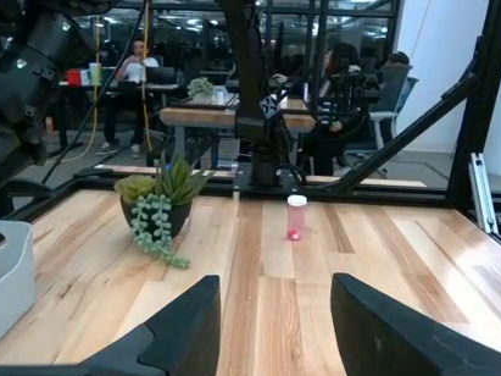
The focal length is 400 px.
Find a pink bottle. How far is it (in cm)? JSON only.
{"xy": [296, 200], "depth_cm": 57.7}
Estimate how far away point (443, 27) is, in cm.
351.6
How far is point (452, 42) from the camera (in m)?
3.534
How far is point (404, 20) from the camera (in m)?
3.561
